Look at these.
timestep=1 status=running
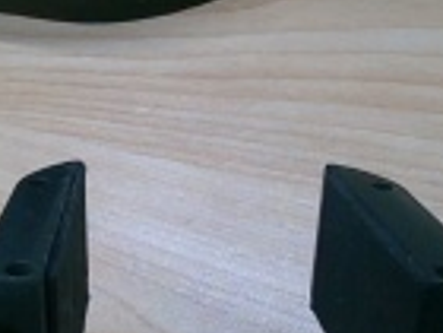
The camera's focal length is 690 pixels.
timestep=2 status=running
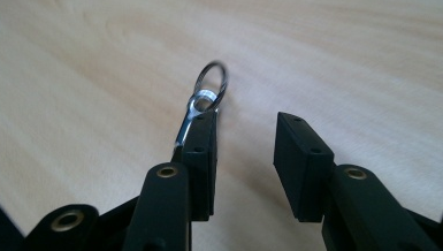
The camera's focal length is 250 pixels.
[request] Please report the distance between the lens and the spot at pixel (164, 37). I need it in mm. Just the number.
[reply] 178
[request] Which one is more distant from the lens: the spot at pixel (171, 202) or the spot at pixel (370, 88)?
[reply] spot at pixel (370, 88)
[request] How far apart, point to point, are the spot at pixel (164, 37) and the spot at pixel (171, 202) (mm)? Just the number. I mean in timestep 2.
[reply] 146
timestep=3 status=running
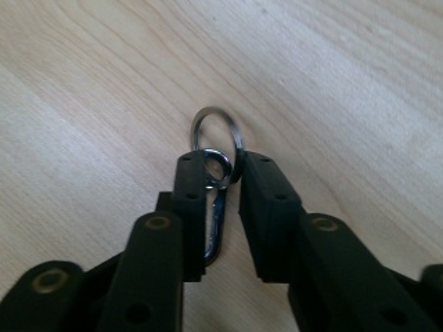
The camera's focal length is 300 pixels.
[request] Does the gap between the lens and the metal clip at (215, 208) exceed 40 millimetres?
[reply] Yes.
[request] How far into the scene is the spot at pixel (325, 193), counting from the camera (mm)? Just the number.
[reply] 120
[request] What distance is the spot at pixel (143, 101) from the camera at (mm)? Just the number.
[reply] 122
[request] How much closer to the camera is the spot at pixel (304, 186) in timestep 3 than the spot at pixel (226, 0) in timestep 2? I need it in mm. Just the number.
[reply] 59
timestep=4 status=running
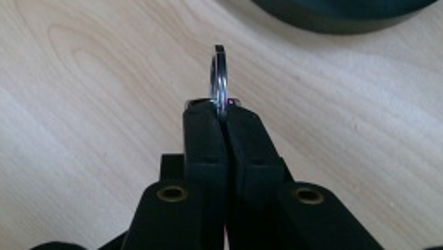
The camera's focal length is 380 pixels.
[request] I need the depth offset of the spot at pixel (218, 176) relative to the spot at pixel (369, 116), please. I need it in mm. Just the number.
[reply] -140
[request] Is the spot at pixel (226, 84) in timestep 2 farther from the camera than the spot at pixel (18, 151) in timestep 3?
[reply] Yes.
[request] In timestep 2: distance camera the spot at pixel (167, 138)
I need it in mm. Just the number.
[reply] 146
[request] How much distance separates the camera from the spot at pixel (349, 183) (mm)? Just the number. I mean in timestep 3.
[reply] 120
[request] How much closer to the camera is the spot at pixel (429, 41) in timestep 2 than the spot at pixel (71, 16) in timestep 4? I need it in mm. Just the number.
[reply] 84
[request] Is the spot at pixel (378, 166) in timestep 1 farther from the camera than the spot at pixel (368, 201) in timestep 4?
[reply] No.
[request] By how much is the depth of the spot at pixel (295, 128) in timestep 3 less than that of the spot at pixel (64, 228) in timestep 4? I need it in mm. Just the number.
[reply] 93
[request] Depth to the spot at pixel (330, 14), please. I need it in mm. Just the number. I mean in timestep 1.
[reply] 215
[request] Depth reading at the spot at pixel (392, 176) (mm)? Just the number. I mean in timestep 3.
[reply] 119
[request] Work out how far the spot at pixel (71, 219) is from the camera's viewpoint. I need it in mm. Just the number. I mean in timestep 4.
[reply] 213
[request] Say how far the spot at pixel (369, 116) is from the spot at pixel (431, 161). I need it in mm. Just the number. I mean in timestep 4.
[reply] 42
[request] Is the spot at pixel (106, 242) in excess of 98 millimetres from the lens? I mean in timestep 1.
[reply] Yes.
